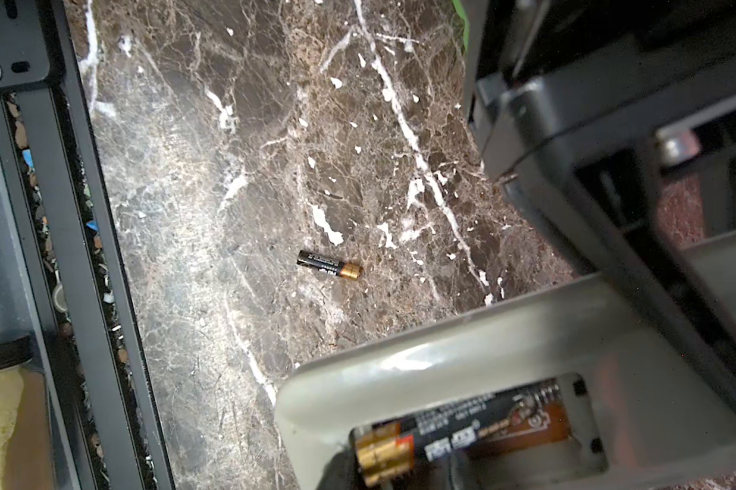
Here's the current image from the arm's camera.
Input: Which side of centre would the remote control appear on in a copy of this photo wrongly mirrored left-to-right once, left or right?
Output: Left.
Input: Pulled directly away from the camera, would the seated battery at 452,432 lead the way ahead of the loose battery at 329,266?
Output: No.
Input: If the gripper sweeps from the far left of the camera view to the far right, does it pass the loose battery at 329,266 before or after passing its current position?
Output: Before.
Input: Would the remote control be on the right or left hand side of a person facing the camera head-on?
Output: Left.
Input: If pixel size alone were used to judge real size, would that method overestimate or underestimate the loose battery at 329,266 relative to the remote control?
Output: Underestimate.
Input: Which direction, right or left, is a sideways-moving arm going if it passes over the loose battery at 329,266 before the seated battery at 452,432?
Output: Right.
